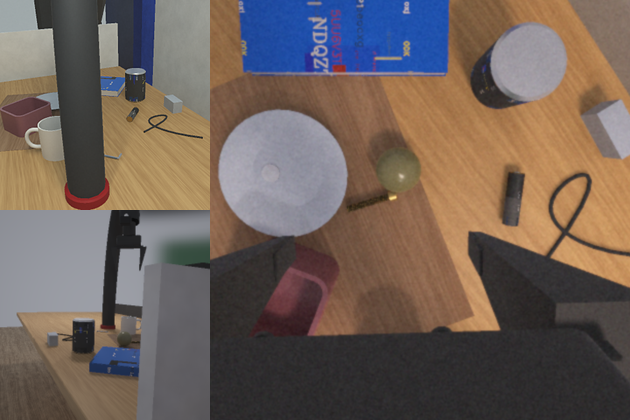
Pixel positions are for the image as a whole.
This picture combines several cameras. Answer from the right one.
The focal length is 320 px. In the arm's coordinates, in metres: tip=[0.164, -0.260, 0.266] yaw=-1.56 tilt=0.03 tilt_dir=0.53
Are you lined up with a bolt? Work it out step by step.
Bolt: pixel (373, 201)
Where the gripper would land: (397, 177)
Gap right in the image ≈ -0.033 m
Gap up in the image ≈ -0.037 m
Image right, in the arm's axes = (cos(yaw), sin(yaw)) = (cos(-1.56), sin(-1.56)) = (0.011, -1.000)
Image up, in the arm's axes = (-sin(yaw), cos(yaw)) = (1.000, 0.011)
Move = gap right × image right + gap up × image up = -0.033 × (0.011, -1.000) + (-0.037) × (1.000, 0.011) = (-0.037, 0.033) m
New position = tip + move = (0.164, -0.260) + (-0.037, 0.033) = (0.127, -0.227) m
Length of the move = √((-0.037)² + 0.033²) = 0.050 m
Lined up (within 0.02 m)? 0.050 ≥ 0.02, so no
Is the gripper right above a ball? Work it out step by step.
Ball: pixel (398, 169)
Where the gripper would land: (397, 177)
Gap right in the image ≈ 0.002 m
Gap up in the image ≈ 0.010 m
Image right, in the arm's axes = (cos(yaw), sin(yaw)) = (cos(-1.56), sin(-1.56)) = (0.011, -1.000)
Image up, in the arm's axes = (-sin(yaw), cos(yaw)) = (1.000, 0.011)
Move = gap right × image right + gap up × image up = 0.002 × (0.011, -1.000) + 0.010 × (1.000, 0.011) = (0.010, -0.002) m
New position = tip + move = (0.164, -0.260) + (0.010, -0.002) = (0.174, -0.262) m
Length of the move = √(0.010² + (-0.002)²) = 0.010 m
Lined up (within 0.02 m)? 0.010 < 0.02, so yes
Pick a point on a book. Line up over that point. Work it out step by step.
Book: pixel (344, 2)
Where the gripper would land: (397, 177)
Gap right in the image ≈ -0.058 m
Gap up in the image ≈ 0.206 m
Image right, in the arm's axes = (cos(yaw), sin(yaw)) = (cos(-1.56), sin(-1.56)) = (0.011, -1.000)
Image up, in the arm's axes = (-sin(yaw), cos(yaw)) = (1.000, 0.011)
Move = gap right × image right + gap up × image up = -0.058 × (0.011, -1.000) + 0.206 × (1.000, 0.011) = (0.205, 0.060) m
New position = tip + move = (0.164, -0.260) + (0.205, 0.060) = (0.369, -0.200) m
Length of the move = √(0.205² + 0.060²) = 0.214 m
Lined up before moving (within 0.02 m)? 0.214 ≥ 0.02, so no
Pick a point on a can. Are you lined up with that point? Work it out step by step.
Can: pixel (519, 67)
Where the gripper would land: (397, 177)
Gap right in the image ≈ 0.121 m
Gap up in the image ≈ 0.112 m
Image right, in the arm's axes = (cos(yaw), sin(yaw)) = (cos(-1.56), sin(-1.56)) = (0.011, -1.000)
Image up, in the arm's axes = (-sin(yaw), cos(yaw)) = (1.000, 0.011)
Move = gap right × image right + gap up × image up = 0.121 × (0.011, -1.000) + 0.112 × (1.000, 0.011) = (0.113, -0.120) m
New position = tip + move = (0.164, -0.260) + (0.113, -0.120) = (0.277, -0.380) m
Length of the move = √(0.113² + (-0.120)²) = 0.165 m
Lined up (within 0.02 m)? 0.165 ≥ 0.02, so no
